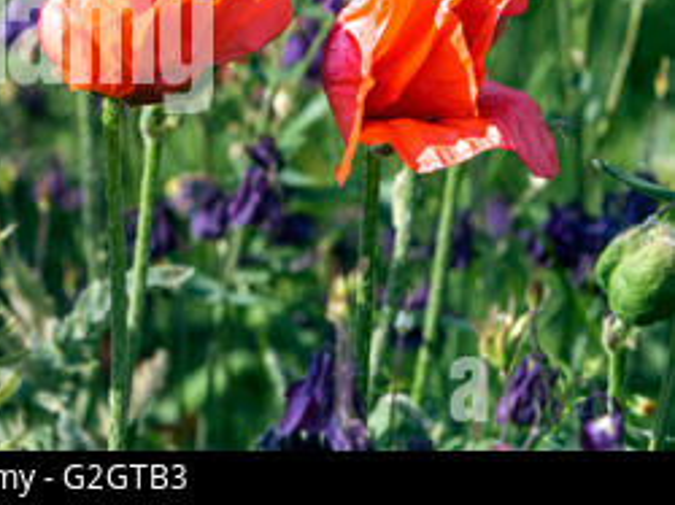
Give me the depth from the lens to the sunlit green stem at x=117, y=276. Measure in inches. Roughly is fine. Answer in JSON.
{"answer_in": 37}
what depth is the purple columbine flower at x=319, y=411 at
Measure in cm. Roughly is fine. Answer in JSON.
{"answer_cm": 100}
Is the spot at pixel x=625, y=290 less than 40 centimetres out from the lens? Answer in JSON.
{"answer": false}
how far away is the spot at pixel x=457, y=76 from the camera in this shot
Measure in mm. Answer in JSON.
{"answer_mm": 873}
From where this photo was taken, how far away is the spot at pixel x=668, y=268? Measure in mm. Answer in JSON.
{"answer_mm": 904}
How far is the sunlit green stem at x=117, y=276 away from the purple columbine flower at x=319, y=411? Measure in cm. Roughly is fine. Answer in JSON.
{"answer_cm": 12}
